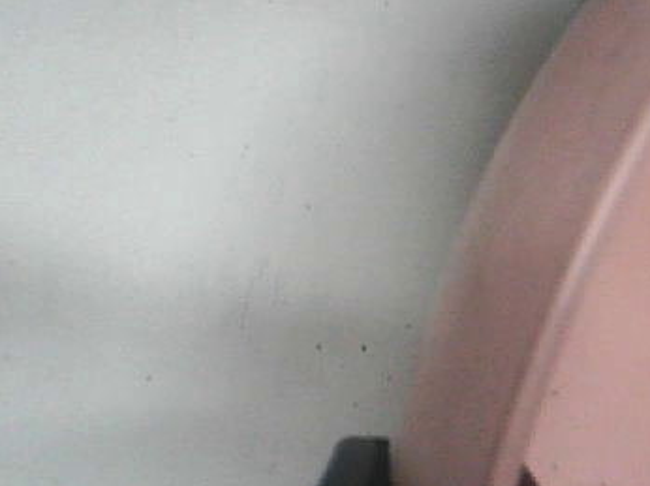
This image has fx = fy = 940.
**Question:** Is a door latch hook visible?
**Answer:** no

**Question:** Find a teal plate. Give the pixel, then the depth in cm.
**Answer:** I can't tell, because I don't see any teal plate.

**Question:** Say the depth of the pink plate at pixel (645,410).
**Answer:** ~14.1 cm

